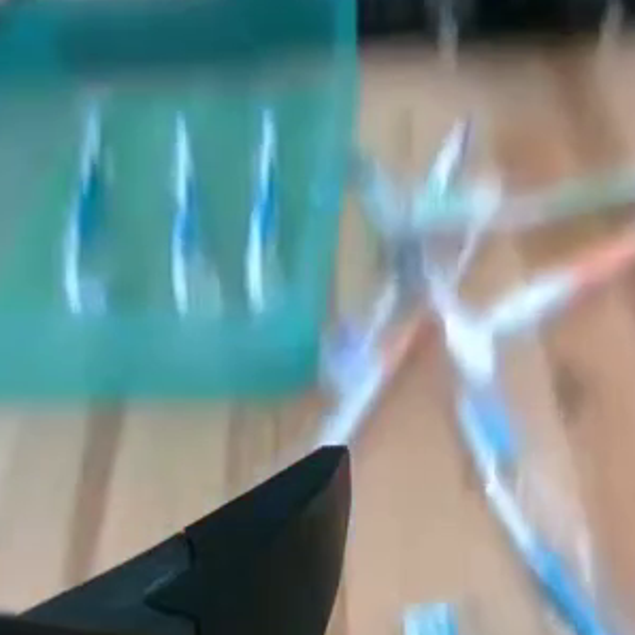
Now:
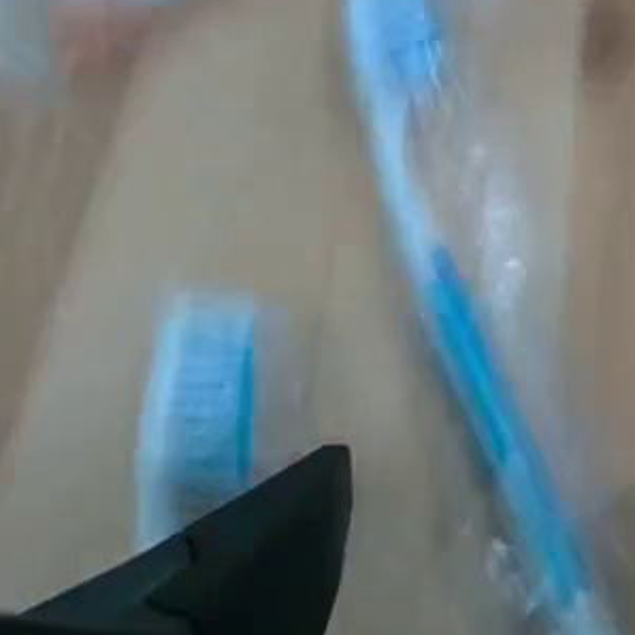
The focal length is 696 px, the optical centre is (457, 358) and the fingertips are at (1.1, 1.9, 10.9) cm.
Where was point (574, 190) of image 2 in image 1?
[583, 479]
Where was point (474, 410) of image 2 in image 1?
[572, 612]
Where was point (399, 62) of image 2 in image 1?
[486, 439]
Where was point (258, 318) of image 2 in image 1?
[448, 604]
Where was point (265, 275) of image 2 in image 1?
[441, 579]
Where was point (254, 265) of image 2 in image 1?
[438, 574]
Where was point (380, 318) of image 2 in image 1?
[506, 581]
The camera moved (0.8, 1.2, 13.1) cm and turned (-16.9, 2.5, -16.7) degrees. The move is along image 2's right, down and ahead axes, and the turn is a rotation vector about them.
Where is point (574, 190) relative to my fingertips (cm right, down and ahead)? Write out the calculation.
Same point in image 1: (583, 479)
Lens distortion: small
Without the rotation = (583, 479) rotated by (16.9, -2.5, 16.7) degrees = (541, 301)
Disparity in y = 301 − 190 = 111 px
Pixels from centre = 301 − 358 = -57 px
Depth = (focal length × move down − pixels from centre × move ahead) / disparity = (696 × 1.2 − (-57) × 13.1) / 111 = (835.2 − (-746.7)) / 111 = 1581.9 / 111 = 14.3 cm
Right of the camera = (x − centre x) × depth / focal length = (574 − 457) × 14.3 / 696 = 2.4 cm
Down from the camera = (y − centre y) × depth / focal length = (190 − 358) × 14.3 / 696 = -3.5 cm
From the fingertips = (right, down, depth) − fingertips = (2.4, -3.5, 14.3) − (1.1, 1.9, 10.9) = (1.3, -5.4, 3.4) cm
Between the fingers? no
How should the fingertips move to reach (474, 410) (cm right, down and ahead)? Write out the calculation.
Same point in image 1: (572, 612)
Lens distortion: small, but there's too little parallax to triangulate reliably
Depth ≈ 12.0 cm
Right of the camera = (x − centre x) × depth / focal length = (474 − 457) × 12.0 / 696 = 0.3 cm
Down from the camera = (y − centre y) × depth / focal length = (410 − 358) × 12.0 / 696 = 0.9 cm
From the fingertips = (right, down, depth) − fingertips = (0.3, 0.9, 12.0) − (1.1, 1.9, 10.9) = (-0.8, -1.0, 1.1) cm
Between the fingers? maybe
